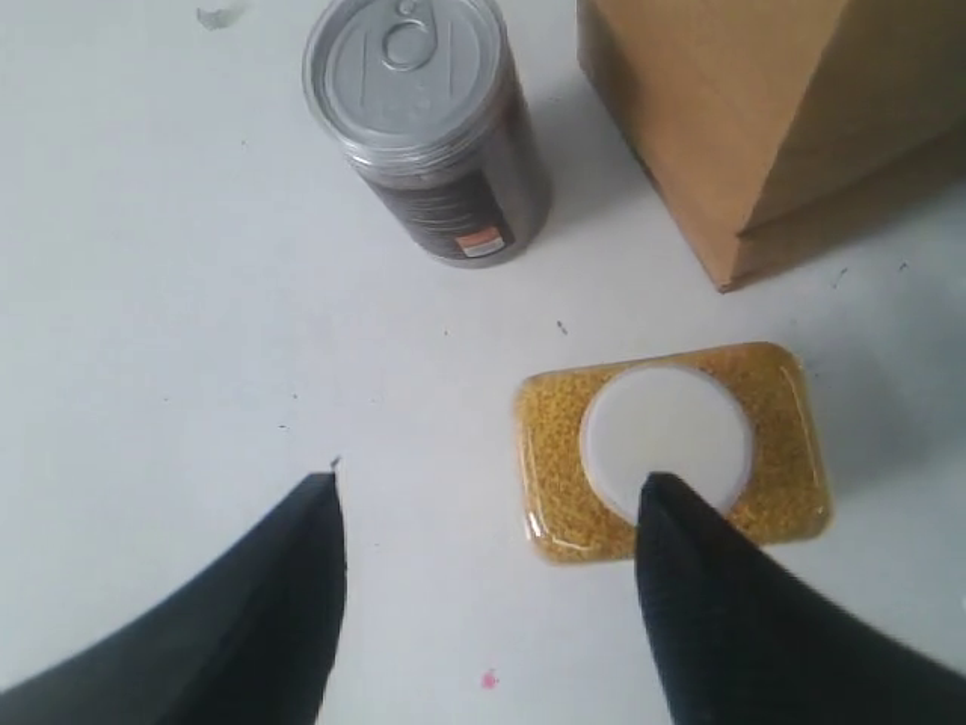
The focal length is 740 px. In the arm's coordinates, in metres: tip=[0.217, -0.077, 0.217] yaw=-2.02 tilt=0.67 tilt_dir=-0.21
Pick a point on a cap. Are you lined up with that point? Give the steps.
Cap: at (661, 419)
Spot straight below the gripper: (543, 535)
Gap right in the picture ≈ 0.031 m
Gap up in the picture ≈ 0.026 m
Picture right, in the arm's axes = (cos(yaw), sin(yaw)) = (cos(-2.02), sin(-2.02)) = (-0.434, -0.901)
Picture up, in the arm's axes = (-sin(yaw), cos(yaw)) = (0.901, -0.434)
Move = gap right × picture right + gap up × picture up = 0.031 × (-0.434, -0.901) + 0.026 × (0.901, -0.434) = (0.010, -0.039) m
Target = tip + move = (0.217, -0.077) + (0.010, -0.039) = (0.227, -0.116) m
Length of the move = √(0.010² + (-0.039)²) = 0.040 m
Lined up (within 0.02 m)? 0.040 ≥ 0.02, so no
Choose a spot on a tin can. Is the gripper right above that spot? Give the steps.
Tin can: at (411, 82)
Spot straight below the gripper: (543, 535)
Gap right in the picture ≈ -0.044 m
Gap up in the picture ≈ 0.152 m
Picture right, in the arm's axes = (cos(yaw), sin(yaw)) = (cos(-2.02), sin(-2.02)) = (-0.434, -0.901)
Picture up, in the arm's axes = (-sin(yaw), cos(yaw)) = (0.901, -0.434)
Move = gap right × picture right + gap up × picture up = -0.044 × (-0.434, -0.901) + 0.152 × (0.901, -0.434) = (0.156, -0.026) m
Target = tip + move = (0.217, -0.077) + (0.156, -0.026) = (0.373, -0.103) m
Length of the move = √(0.156² + (-0.026)²) = 0.158 m
Lined up (within 0.02 m)? 0.158 ≥ 0.02, so no
